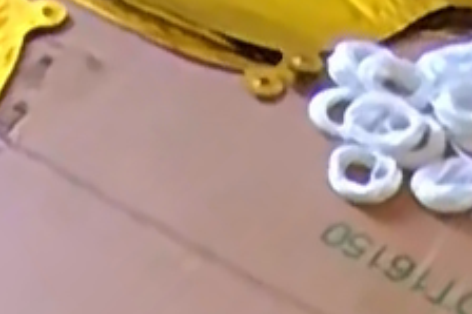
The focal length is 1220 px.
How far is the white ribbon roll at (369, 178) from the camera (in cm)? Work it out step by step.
Opposite edges: (326, 175), (403, 175)
Physical size ≈ 2.8 cm
Size in pixels = 403 - 326 = 77 px
Distance = focal length * physical size / size in pixels = 1220 * 2.8 / 77 = 44.4 cm
